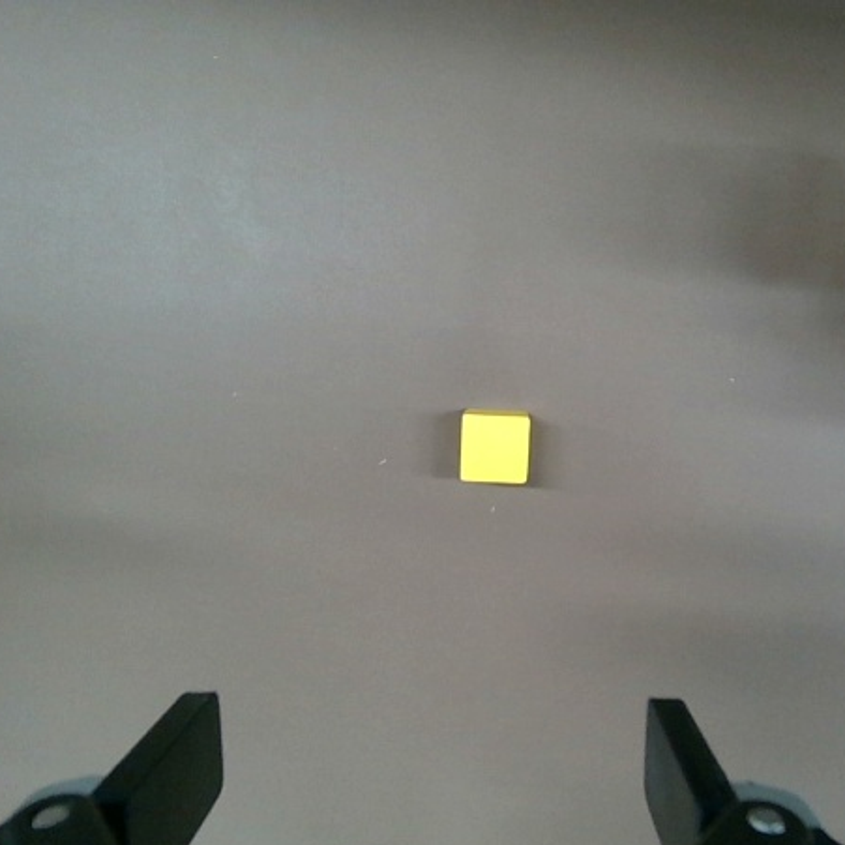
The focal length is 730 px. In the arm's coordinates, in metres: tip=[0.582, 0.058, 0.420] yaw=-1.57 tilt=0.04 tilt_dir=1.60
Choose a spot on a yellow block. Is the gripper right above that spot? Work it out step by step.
Yellow block: at (493, 448)
Spot straight below the gripper: (487, 474)
Gap right in the picture ~ 0.005 m
Gap up in the picture ~ 0.018 m
Picture right, in the arm's axes = (cos(yaw), sin(yaw)) = (cos(-1.57), sin(-1.57)) = (0.001, -1.000)
Picture up, in the arm's axes = (-sin(yaw), cos(yaw)) = (1.000, 0.001)
Move = gap right * picture right + gap up * picture up = 0.005 * (0.001, -1.000) + 0.018 * (1.000, 0.001) = (0.018, -0.005) m
Target = tip + move = (0.582, 0.058) + (0.018, -0.005) = (0.600, 0.053) m
Distance to move = sqrt(0.018**2 + (-0.005)**2) = 0.019 m
Lined up (within 0.02 m)? 0.019 < 0.02, so yes
